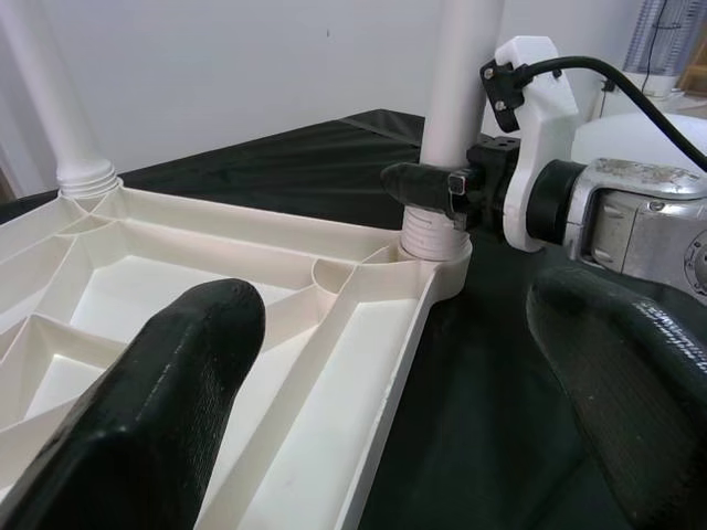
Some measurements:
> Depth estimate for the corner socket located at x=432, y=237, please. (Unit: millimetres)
around 322 millimetres
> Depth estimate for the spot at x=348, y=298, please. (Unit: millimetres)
around 319 millimetres
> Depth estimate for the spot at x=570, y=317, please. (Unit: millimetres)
around 86 millimetres
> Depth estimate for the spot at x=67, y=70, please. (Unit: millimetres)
around 391 millimetres
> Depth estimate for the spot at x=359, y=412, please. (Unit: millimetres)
around 252 millimetres
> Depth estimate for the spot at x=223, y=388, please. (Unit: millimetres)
around 80 millimetres
